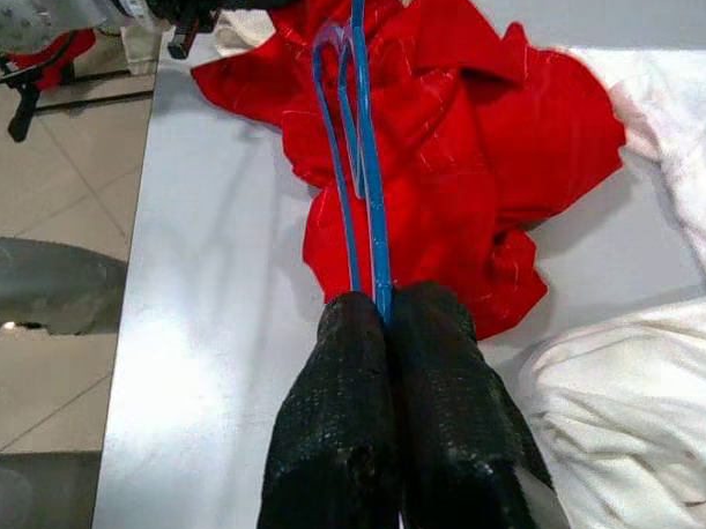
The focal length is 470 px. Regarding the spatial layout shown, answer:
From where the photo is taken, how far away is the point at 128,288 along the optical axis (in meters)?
0.30

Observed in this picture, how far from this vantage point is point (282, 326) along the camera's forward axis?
0.28m

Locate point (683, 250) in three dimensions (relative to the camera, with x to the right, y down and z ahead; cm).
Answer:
(20.7, -0.9, 29.4)

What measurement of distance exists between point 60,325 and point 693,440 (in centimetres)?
51.6

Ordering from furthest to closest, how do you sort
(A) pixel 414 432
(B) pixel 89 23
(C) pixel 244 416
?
(B) pixel 89 23 → (C) pixel 244 416 → (A) pixel 414 432

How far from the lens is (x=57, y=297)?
0.45m

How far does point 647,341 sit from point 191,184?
0.993ft

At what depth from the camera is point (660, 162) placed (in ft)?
1.07

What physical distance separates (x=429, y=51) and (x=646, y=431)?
0.790 feet

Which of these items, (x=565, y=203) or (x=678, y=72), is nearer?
(x=565, y=203)

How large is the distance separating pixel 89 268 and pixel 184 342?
279mm

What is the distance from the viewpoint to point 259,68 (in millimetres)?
373

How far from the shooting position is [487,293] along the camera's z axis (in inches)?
9.90

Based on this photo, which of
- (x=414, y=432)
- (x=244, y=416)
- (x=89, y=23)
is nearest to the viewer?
(x=414, y=432)

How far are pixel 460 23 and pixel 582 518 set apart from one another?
29.0 centimetres

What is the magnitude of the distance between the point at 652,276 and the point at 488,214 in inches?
4.54

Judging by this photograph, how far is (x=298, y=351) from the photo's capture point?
268 millimetres

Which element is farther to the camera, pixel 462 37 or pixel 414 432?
pixel 462 37

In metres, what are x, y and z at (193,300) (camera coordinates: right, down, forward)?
(-0.100, 0.023, 0.289)

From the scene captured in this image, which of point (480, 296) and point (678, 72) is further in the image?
point (678, 72)

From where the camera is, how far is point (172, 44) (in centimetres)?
32.7

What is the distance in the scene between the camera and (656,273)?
0.29 meters

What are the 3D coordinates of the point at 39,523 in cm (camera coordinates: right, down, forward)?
(-22.4, 18.6, 33.1)
